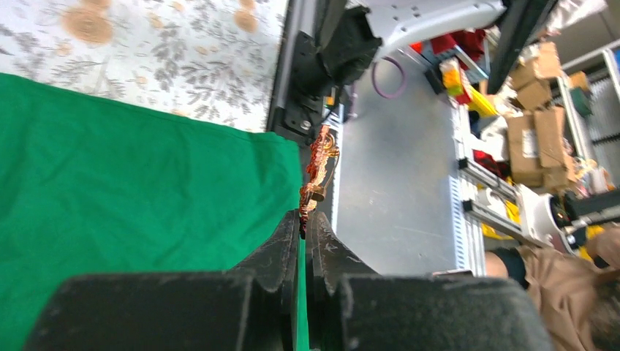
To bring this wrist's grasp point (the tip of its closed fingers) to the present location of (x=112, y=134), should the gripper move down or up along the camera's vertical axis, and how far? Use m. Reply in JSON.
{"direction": "up", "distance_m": 0.066}

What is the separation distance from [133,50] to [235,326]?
436mm

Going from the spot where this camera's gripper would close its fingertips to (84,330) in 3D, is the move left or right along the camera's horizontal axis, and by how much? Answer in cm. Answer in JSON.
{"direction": "left", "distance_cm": 1.9}

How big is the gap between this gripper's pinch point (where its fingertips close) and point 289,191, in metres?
0.291

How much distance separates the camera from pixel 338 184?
0.514 m

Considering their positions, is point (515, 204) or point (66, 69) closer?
point (66, 69)

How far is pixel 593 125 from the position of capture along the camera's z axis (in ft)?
11.162

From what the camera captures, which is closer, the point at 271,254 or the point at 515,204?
the point at 271,254

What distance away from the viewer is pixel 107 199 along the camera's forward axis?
315 mm

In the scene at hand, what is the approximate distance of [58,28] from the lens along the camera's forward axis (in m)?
0.335

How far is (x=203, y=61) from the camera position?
0.430 meters

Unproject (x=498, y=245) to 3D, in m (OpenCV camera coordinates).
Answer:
(0.593, 0.211, 0.990)

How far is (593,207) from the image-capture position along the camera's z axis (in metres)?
0.786

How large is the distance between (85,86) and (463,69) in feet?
2.759

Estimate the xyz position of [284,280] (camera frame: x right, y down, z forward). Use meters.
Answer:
(-0.006, 0.022, 0.067)

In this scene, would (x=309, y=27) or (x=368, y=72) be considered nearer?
(x=309, y=27)

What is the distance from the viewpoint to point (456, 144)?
806 mm

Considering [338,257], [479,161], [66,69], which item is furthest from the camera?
[479,161]

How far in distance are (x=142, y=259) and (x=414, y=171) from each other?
20.75 inches

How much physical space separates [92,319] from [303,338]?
1.359ft

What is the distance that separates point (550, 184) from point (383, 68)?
973 mm

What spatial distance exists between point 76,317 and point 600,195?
3.405 ft

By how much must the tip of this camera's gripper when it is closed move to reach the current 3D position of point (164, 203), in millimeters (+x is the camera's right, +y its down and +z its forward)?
(-161, 9, 198)

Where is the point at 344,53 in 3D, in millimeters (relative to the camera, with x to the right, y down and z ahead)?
(44, -166, 413)

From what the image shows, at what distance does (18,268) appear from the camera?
0.263 meters

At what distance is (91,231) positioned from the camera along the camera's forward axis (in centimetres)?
30.1

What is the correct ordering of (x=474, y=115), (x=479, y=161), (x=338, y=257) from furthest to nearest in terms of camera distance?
(x=474, y=115) → (x=479, y=161) → (x=338, y=257)
